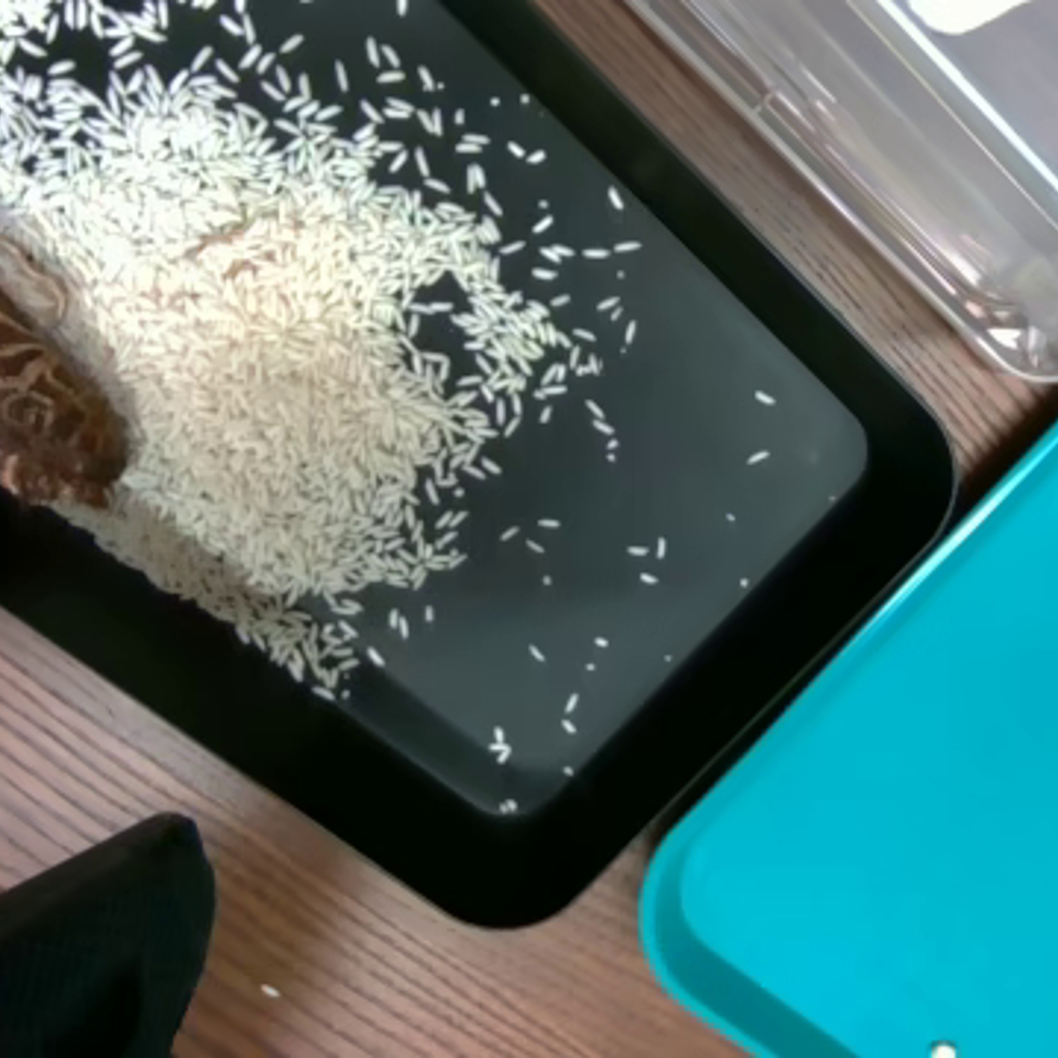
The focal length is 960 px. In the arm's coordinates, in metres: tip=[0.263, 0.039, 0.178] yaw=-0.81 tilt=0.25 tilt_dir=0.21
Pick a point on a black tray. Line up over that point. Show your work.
Black tray: at (495, 836)
Spot straight below the gripper: (582, 492)
Offset right in the image: about -0.029 m
Offset up in the image: about -0.108 m
Image right, in the arm's axes = (cos(yaw), sin(yaw)) = (cos(-0.81), sin(-0.81)) = (0.689, -0.724)
Image up, in the arm's axes = (-sin(yaw), cos(yaw)) = (0.724, 0.689)
Move = offset right * image right + offset up * image up = -0.029 * (0.689, -0.724) + (-0.108) * (0.724, 0.689) = (-0.098, -0.053) m
Goal = tip + move = (0.263, 0.039) + (-0.098, -0.053) = (0.165, -0.014) m
Distance to move = sqrt((-0.098)^2 + (-0.053)^2) = 0.111 m
Lined up already (within 0.02 m)? 0.111 >= 0.02, so no
